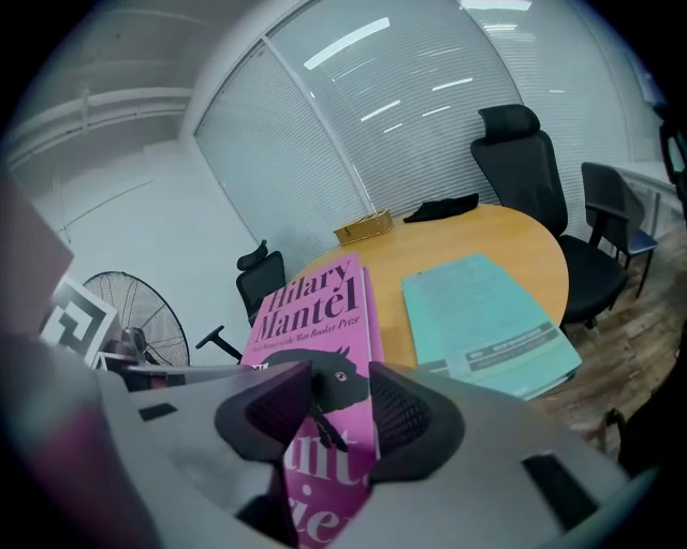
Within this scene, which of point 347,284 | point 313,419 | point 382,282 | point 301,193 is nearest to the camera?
point 313,419

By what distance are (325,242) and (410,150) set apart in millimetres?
799

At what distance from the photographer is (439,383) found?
63 mm

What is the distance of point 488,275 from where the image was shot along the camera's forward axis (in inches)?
8.01

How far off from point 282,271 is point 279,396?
1120mm

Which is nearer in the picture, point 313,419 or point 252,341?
point 313,419

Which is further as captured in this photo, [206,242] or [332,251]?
[206,242]

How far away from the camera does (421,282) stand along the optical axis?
0.274m

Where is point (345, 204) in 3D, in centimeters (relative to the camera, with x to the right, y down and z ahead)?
(1.2, -48.7, 96.8)

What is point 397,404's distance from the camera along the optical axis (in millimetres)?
70

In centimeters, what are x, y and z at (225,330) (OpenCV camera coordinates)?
(-99.8, 42.3, 117.9)

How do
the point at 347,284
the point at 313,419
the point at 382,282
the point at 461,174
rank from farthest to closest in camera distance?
the point at 461,174 → the point at 382,282 → the point at 347,284 → the point at 313,419

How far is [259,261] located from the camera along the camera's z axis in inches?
45.74

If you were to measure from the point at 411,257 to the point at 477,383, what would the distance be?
1.176ft

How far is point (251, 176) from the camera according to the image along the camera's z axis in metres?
1.015

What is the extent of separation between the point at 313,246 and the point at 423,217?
82.8 centimetres

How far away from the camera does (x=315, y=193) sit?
981 mm

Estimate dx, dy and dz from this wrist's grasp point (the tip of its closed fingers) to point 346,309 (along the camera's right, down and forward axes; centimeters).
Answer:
(0.9, -3.0, 2.5)

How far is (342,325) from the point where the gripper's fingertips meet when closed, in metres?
0.027

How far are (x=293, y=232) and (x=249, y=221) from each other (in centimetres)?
47.3

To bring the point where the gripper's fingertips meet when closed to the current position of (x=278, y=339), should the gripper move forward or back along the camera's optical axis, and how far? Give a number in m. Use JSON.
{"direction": "forward", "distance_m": 0.041}

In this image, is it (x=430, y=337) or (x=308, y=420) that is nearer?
(x=308, y=420)

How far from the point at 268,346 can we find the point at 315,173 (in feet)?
3.483

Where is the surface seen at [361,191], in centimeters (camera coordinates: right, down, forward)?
(10.6, -53.0, 88.2)

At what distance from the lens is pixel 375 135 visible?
684 millimetres

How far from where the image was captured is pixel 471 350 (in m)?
0.141

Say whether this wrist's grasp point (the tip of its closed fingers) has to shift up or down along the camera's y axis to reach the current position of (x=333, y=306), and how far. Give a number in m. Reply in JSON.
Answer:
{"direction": "up", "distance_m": 0.031}
